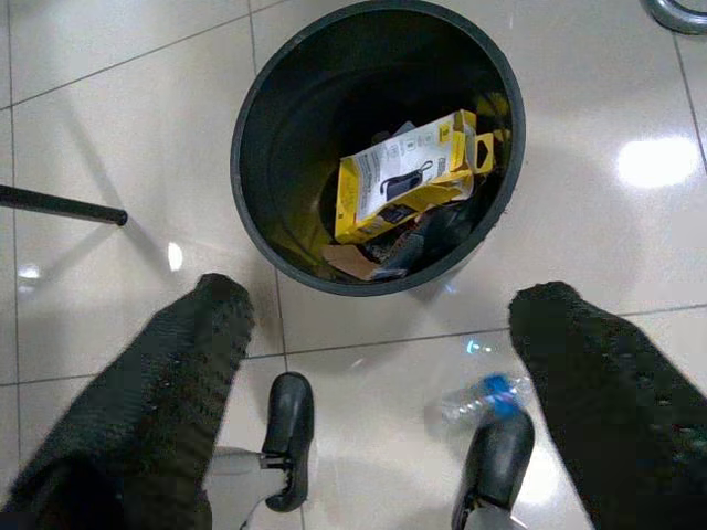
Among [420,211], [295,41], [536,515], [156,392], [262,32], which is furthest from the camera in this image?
[262,32]

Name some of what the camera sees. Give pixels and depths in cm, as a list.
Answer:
- yellow carton (410, 177): 48.4 cm

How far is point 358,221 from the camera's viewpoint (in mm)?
528

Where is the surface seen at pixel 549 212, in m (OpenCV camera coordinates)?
(0.244, -0.061, 0.551)

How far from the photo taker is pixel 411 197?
1.452 feet

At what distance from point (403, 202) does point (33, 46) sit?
0.886 metres

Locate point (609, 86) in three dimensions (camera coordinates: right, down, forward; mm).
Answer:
(317, -217, 545)

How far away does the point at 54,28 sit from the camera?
86.1 centimetres

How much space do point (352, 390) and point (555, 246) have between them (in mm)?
325

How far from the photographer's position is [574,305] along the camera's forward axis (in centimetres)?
8.2

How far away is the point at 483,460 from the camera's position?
1.654 ft

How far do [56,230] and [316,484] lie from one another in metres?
0.655

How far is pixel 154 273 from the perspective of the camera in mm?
738

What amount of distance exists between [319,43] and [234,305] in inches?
14.79

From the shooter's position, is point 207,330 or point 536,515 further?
point 536,515

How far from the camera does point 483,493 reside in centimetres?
48.8

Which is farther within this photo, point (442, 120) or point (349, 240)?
point (349, 240)

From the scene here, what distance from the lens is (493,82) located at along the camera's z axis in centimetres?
36.2
